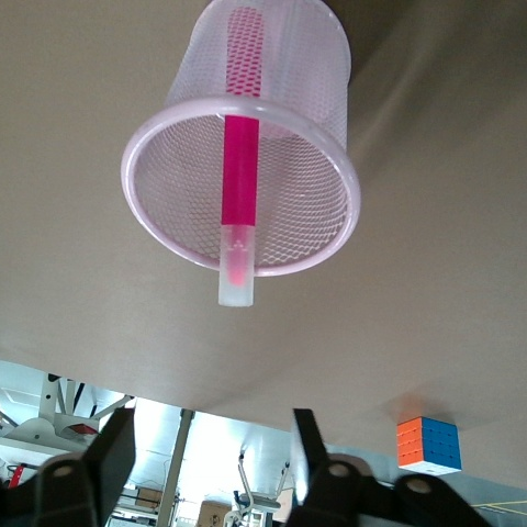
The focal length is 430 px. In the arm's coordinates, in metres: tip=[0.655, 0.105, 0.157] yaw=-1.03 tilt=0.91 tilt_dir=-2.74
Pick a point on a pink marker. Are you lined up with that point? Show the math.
Pink marker: pixel (245, 24)
Spot straight below the gripper: (267, 149)
Offset right in the image ≈ -0.007 m
Offset up in the image ≈ 0.094 m
Image right, in the arm's axes = (cos(yaw), sin(yaw)) = (cos(-1.03), sin(-1.03)) = (0.515, -0.857)
Image up, in the arm's axes = (-sin(yaw), cos(yaw)) = (0.857, 0.515)
Move = offset right × image right + offset up × image up = -0.007 × (0.515, -0.857) + 0.094 × (0.857, 0.515) = (0.077, 0.054) m
Goal = tip + move = (0.655, 0.105) + (0.077, 0.054) = (0.732, 0.159) m
Length of the move = √(0.077² + 0.054²) = 0.094 m
Lined up (within 0.02 m)? 0.094 ≥ 0.02, so no
